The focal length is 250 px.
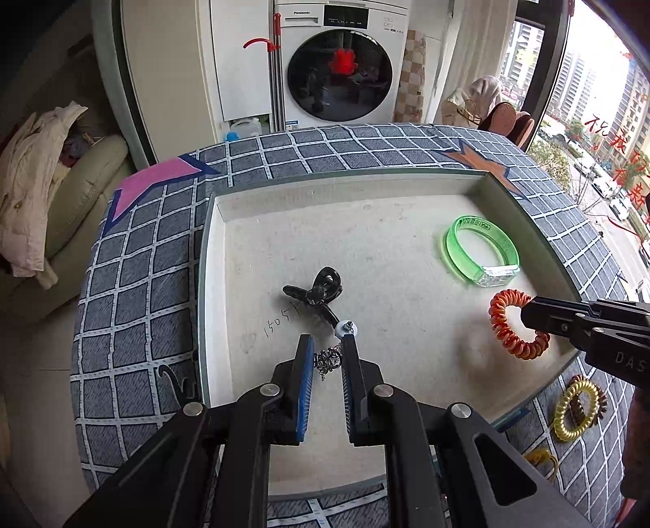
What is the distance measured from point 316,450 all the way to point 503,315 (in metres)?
0.141

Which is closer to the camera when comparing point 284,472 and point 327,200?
point 284,472

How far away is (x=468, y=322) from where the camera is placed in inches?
6.35

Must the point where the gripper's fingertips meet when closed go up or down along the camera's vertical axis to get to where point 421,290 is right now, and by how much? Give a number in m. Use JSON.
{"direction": "up", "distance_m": 0.026}

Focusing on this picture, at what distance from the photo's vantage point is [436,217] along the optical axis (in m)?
0.221

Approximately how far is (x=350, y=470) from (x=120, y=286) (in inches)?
9.25

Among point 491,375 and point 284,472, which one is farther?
point 491,375

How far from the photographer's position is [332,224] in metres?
0.207

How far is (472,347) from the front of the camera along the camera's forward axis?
0.494 ft

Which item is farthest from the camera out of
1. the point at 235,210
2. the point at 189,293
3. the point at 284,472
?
the point at 235,210

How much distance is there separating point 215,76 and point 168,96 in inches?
12.63

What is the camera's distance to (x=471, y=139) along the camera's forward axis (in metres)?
0.355

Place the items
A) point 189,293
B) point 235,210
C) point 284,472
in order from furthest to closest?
point 235,210 → point 189,293 → point 284,472

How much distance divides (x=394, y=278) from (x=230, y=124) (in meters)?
1.225

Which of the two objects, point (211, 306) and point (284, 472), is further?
point (211, 306)

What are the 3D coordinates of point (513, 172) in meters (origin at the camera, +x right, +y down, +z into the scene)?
(0.312, -0.177, 0.309)

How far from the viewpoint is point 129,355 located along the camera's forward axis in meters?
0.139

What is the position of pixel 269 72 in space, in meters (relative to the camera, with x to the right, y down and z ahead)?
(-0.210, -0.748, 0.665)

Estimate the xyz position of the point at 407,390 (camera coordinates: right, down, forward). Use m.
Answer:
(0.048, 0.068, 0.136)

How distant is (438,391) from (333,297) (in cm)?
9.1

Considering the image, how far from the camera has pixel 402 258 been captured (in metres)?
0.190

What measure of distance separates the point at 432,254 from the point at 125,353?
259mm

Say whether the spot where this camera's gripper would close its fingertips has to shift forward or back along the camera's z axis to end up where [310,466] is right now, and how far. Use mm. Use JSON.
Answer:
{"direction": "back", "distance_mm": 20}

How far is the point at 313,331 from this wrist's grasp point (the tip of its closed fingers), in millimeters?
27

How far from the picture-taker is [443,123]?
856 millimetres

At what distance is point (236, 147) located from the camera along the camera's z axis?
0.285 metres

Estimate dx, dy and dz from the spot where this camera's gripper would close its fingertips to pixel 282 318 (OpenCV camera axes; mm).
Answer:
(-29, -8, 30)
